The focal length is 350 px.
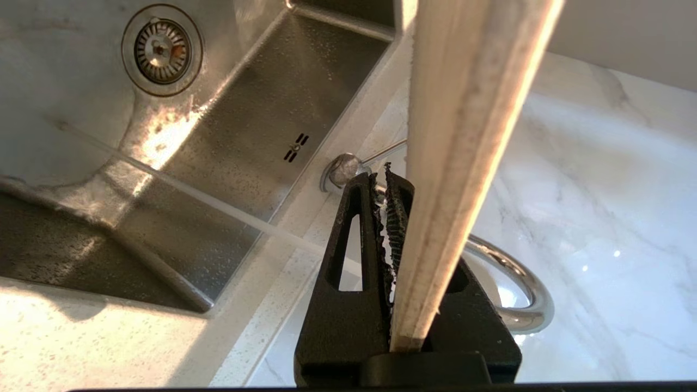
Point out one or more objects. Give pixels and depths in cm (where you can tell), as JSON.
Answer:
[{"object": "sink", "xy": [245, 109], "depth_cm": 54.6}, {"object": "board", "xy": [463, 136]}]

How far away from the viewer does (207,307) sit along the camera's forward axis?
435 mm

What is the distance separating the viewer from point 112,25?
15.46 inches

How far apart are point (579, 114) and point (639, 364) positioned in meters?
0.379

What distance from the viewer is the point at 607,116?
0.569 m

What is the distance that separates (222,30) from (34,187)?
0.317 m

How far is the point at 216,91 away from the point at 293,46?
14.6cm

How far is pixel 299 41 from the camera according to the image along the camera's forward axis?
23.01 inches

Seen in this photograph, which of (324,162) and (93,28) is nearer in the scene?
(93,28)

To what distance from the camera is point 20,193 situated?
384mm

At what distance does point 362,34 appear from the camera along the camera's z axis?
0.576m

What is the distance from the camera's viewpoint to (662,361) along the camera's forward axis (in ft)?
1.398

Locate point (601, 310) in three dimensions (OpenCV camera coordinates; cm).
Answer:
(34.1, 15.1, 46.1)

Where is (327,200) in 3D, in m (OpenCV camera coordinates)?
(-0.031, 0.005, 0.550)

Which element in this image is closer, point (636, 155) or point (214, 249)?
point (214, 249)

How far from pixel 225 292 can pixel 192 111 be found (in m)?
0.277

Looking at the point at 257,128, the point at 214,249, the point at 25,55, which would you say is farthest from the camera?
the point at 257,128

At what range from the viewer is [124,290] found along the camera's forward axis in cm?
42.9
